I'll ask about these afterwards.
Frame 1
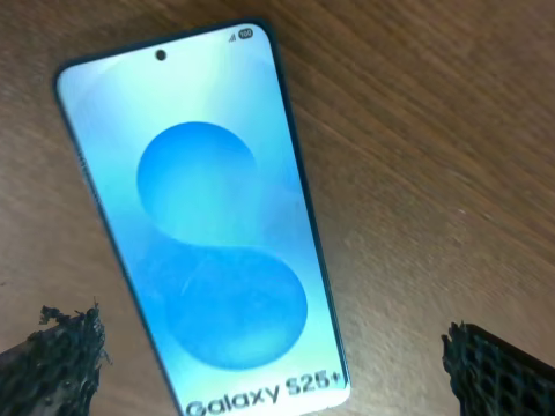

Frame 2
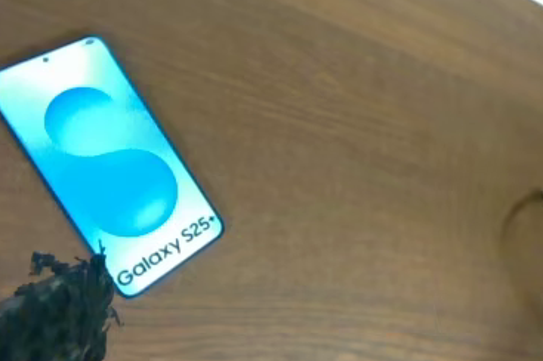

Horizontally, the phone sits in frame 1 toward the left.
